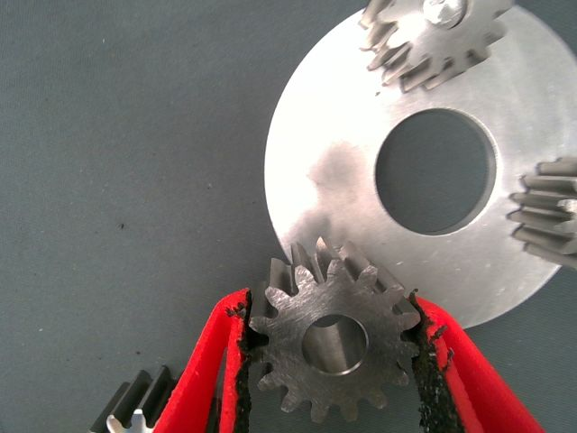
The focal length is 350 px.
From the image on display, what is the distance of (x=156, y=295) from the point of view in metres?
0.153

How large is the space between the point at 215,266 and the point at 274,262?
6.2 cm

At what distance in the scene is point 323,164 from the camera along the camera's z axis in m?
0.140

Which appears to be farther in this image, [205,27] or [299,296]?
[205,27]

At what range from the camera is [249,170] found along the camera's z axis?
0.479 ft

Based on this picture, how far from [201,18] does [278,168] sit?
2.59 inches

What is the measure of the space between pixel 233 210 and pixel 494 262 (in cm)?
11.3

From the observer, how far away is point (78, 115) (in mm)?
140

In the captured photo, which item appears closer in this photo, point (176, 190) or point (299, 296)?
point (299, 296)

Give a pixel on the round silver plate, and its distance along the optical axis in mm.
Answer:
(343, 179), 141 mm

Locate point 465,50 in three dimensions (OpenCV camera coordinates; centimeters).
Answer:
(5.4, -5.3, 11.0)

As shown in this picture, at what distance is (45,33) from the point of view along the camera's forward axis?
0.135 metres

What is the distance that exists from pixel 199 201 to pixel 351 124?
6.9cm

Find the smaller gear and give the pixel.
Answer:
(333, 347)

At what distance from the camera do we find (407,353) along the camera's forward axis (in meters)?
0.084

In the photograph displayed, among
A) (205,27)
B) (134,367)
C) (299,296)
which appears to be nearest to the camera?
(299,296)

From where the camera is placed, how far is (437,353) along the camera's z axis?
76 millimetres

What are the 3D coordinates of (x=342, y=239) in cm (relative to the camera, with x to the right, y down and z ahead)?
(2.0, 0.7, 14.5)

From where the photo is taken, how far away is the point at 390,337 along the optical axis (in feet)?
0.273
